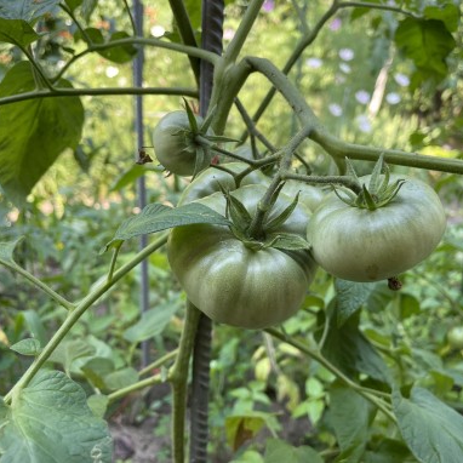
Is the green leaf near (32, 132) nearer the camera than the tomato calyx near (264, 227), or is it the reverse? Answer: Of the two, the green leaf near (32, 132) and the tomato calyx near (264, 227), the one nearest the camera is the tomato calyx.
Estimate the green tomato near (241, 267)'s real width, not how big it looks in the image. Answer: Width-wise, the green tomato near (241, 267) comes in at 6.7 cm.
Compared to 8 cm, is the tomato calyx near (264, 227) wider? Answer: No
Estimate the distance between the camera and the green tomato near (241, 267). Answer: Seen from the camera, the green tomato near (241, 267) lies at a depth of 38.5 cm.
